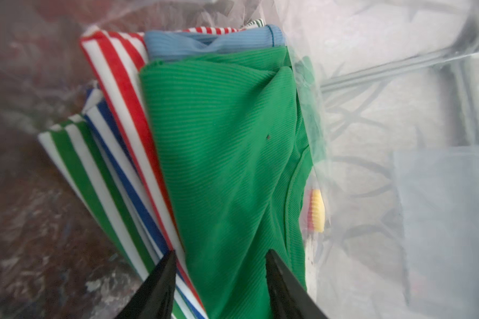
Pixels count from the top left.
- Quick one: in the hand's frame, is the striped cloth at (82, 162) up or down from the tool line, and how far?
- In the gripper frame, the vertical correction needed to align with the striped cloth at (82, 162) is 51 millimeters up.
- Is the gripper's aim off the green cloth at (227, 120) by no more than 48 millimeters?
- Nope
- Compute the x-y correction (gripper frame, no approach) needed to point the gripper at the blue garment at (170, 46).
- The alignment correction needed for the blue garment at (170, 46) in the tool frame is 22 millimeters to the left and 93 millimeters up.
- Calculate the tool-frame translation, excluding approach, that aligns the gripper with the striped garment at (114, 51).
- Shift 38 millimeters to the left and 91 millimeters up.
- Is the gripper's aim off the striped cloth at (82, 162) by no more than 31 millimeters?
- Nope
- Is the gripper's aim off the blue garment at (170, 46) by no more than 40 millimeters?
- Nope
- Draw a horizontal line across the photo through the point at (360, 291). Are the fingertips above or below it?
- In the photo, the fingertips are above the point at (360, 291).
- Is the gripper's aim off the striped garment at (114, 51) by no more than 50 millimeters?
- Nope
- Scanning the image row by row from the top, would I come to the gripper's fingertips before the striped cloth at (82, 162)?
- Nope.
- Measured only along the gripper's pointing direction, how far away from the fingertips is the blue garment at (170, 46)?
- Approx. 28 millimeters.
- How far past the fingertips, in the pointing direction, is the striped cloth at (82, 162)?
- The striped cloth at (82, 162): 6 millimeters.
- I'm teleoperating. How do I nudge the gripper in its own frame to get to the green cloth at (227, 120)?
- Measured from the fingertips in the tool frame, the green cloth at (227, 120) lies 4 millimeters to the right, 61 millimeters up and 30 millimeters forward.
